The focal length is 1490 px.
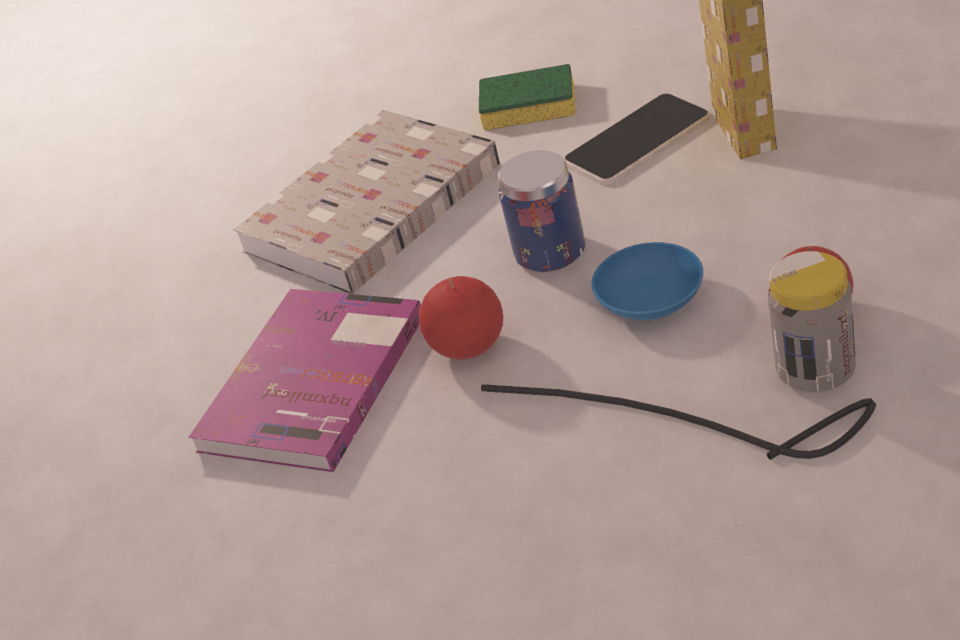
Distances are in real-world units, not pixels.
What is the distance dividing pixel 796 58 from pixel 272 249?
2.057 ft

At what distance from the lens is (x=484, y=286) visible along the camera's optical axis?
4.538ft

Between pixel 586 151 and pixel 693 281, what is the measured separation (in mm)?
271

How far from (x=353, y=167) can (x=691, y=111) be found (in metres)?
0.38

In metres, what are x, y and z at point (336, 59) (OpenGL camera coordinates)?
(-0.183, 0.333, -1.908)

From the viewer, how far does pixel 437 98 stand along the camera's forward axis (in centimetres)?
178.2

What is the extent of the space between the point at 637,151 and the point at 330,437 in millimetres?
492

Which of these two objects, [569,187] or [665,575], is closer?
[665,575]

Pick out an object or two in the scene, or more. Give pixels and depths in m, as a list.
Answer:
- bowl [647,280]: 1.435 m
- book [308,379]: 1.400 m

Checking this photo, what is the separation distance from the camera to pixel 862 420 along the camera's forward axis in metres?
1.24

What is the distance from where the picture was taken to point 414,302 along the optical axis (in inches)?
57.32

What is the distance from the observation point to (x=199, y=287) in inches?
62.44

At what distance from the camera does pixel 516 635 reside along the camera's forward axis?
114.7 centimetres

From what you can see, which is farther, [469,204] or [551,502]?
[469,204]

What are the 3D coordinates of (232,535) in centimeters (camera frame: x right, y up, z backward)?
(-21.4, -18.6, -129.3)

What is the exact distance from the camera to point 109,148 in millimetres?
1853

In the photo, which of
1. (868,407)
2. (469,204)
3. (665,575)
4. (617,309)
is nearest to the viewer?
(665,575)

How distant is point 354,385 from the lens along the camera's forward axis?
54.31 inches
